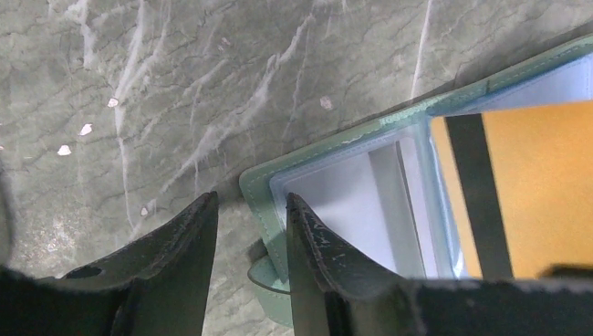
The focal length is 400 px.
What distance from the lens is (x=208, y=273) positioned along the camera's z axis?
129 mm

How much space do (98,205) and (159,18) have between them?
7.1cm

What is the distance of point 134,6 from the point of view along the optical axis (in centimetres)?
11.6

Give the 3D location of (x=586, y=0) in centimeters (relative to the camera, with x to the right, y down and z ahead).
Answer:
(11.1, -6.4, 15.6)

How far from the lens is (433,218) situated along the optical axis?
176mm

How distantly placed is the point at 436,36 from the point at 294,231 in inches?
3.59

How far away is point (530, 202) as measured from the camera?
146mm

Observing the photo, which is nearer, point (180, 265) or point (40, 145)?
point (180, 265)

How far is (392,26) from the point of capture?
14.0cm

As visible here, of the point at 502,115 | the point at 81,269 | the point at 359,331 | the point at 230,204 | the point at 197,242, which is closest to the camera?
the point at 359,331

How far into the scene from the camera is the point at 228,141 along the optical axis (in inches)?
5.61

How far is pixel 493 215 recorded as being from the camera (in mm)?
157

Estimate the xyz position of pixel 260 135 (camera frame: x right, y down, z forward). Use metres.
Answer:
(-0.014, -0.012, 0.145)

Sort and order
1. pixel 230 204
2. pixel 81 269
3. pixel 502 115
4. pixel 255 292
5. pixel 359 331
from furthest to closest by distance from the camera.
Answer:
pixel 255 292, pixel 230 204, pixel 502 115, pixel 81 269, pixel 359 331

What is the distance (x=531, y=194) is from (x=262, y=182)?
0.10 metres

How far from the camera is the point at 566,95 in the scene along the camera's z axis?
16.5 cm

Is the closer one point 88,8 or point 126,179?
point 88,8

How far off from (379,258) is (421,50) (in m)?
0.09

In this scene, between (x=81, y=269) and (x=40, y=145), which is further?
(x=40, y=145)

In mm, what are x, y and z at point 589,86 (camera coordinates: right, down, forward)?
(118, -33, 166)

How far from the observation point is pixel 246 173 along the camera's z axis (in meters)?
0.15
